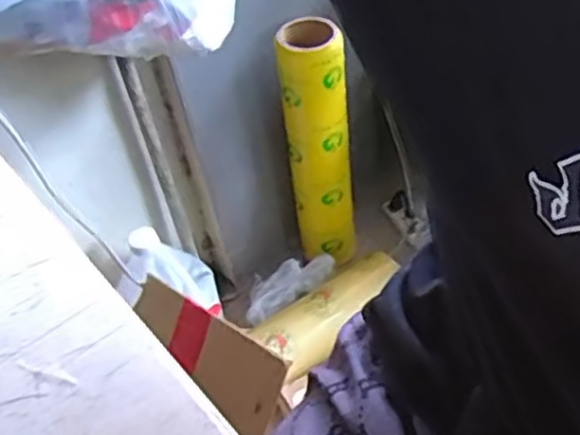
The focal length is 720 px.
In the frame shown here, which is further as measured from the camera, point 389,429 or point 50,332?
point 389,429

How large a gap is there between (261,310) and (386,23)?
0.914 meters

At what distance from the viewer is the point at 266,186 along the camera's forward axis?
48.95 inches

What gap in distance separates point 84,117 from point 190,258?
0.294m

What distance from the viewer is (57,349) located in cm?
36.3

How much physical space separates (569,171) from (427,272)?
26.8 cm

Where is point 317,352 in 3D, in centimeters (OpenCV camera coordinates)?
(4.2, 19.6, 110.5)

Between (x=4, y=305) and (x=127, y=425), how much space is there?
0.105 meters

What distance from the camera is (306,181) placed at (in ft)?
3.789

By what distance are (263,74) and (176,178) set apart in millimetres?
209

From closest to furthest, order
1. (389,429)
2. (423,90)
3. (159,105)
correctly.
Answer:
(423,90) → (389,429) → (159,105)

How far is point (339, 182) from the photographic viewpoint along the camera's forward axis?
3.832 ft

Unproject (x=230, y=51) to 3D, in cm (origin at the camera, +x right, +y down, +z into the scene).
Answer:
(-8.2, -23.3, 99.1)

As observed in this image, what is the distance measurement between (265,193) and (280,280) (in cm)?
15.0

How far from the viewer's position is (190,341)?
907mm

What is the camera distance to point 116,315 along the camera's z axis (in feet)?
1.226

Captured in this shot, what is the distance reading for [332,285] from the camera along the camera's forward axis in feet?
3.807

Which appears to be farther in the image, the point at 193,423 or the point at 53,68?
the point at 53,68

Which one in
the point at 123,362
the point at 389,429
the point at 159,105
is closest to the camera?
the point at 123,362

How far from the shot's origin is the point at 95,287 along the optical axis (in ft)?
1.275

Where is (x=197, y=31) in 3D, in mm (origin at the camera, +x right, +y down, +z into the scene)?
(-102, -207, 785)

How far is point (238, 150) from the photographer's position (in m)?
1.149

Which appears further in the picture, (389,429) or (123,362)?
(389,429)
